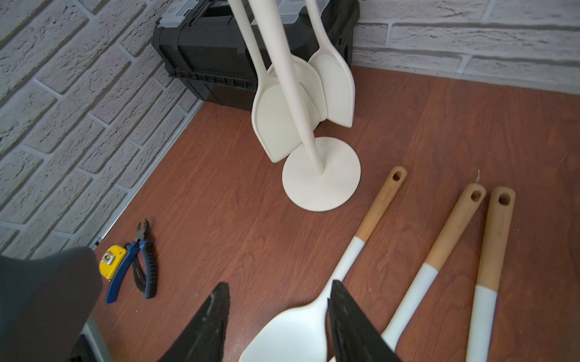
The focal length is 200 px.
<question>Please report the distance between the fingertips and the black toolbox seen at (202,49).</question>
<answer>It measures 428 mm.</answer>
